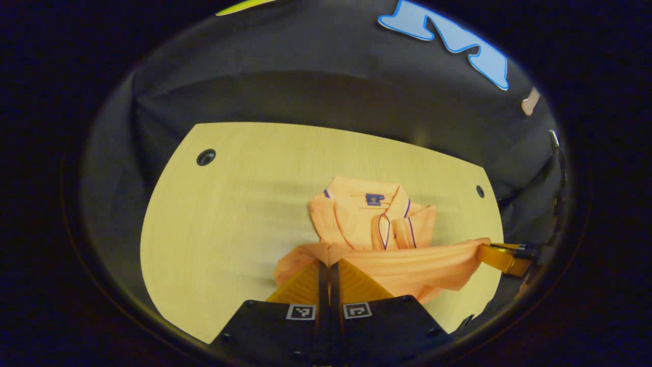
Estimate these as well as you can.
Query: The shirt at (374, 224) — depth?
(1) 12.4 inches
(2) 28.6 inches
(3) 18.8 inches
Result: (1)
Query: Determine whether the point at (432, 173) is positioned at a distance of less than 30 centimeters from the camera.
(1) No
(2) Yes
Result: (1)
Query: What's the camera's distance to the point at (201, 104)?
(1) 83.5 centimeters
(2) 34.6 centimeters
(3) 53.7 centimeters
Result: (2)
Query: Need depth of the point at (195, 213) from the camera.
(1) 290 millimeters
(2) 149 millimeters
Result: (1)
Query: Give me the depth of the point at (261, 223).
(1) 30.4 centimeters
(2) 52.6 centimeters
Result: (1)
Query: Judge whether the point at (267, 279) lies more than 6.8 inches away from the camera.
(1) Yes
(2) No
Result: (1)
